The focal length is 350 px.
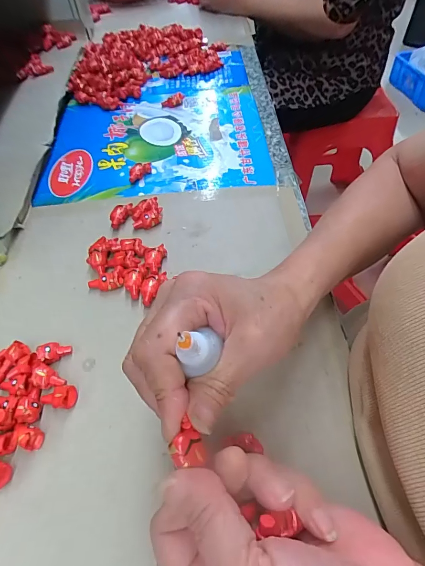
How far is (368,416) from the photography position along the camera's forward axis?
0.231m

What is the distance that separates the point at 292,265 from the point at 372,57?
2.779 ft

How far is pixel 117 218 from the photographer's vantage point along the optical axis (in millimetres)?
373

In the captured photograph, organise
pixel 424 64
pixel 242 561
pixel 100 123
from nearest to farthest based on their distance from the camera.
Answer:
pixel 242 561
pixel 100 123
pixel 424 64

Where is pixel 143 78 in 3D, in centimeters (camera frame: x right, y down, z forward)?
(-11.4, -34.1, 57.9)

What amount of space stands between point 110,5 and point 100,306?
33.83 inches

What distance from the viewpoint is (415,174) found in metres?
0.297

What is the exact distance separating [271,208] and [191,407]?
0.281m

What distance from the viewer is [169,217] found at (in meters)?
0.386

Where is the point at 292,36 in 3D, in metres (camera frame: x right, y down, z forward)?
(0.179, -0.552, 0.779)

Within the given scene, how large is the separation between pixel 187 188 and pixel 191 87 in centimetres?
25.9

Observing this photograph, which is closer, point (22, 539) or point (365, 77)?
point (22, 539)

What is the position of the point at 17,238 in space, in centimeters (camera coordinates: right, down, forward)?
(-21.3, -4.9, 37.9)

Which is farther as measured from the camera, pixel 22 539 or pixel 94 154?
pixel 94 154

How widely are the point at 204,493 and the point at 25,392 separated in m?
0.182

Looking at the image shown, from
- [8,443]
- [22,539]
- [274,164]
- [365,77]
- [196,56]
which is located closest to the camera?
[22,539]

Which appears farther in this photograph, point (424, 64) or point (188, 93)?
point (424, 64)

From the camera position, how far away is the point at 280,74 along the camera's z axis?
855mm

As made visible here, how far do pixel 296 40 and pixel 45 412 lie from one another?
0.895m

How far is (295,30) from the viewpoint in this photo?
0.753 metres

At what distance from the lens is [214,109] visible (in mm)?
520

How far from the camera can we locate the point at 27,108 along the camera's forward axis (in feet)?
1.649

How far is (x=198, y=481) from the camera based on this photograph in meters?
0.155
